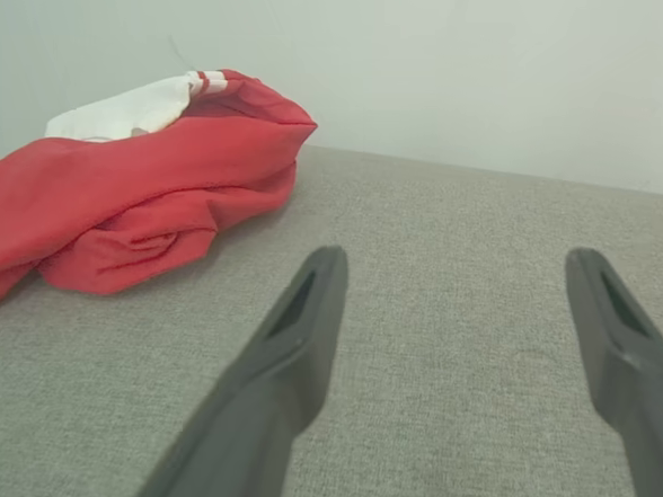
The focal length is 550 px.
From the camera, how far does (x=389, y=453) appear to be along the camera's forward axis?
0.730 ft

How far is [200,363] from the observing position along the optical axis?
266mm

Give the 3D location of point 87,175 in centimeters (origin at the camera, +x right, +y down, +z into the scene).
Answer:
(-12.5, -3.8, 30.9)

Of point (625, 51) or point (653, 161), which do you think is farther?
point (653, 161)

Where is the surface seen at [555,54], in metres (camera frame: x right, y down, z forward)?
(0.243, -0.215, 0.568)

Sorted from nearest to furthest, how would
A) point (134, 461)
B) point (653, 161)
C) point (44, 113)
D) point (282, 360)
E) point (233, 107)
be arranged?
1. point (282, 360)
2. point (134, 461)
3. point (233, 107)
4. point (653, 161)
5. point (44, 113)

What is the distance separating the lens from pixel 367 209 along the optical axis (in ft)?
1.249

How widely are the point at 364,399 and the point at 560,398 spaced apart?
0.090m

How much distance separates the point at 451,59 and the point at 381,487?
0.504 metres

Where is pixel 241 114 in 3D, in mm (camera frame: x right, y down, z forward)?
(-55, -85, 358)

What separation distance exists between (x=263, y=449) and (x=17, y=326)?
260 millimetres

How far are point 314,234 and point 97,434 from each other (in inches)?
6.38

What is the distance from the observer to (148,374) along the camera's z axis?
0.263 m

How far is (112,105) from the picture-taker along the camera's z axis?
378 mm

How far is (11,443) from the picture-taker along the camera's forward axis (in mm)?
238

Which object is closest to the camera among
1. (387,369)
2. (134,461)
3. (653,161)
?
(134,461)

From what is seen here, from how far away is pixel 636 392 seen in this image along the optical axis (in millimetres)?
73

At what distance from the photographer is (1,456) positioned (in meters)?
0.234

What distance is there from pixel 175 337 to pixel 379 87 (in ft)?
1.435

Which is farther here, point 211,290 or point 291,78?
point 291,78

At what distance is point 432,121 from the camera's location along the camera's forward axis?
635mm

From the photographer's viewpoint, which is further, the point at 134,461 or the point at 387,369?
the point at 387,369

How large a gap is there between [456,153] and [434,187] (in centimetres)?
25.0
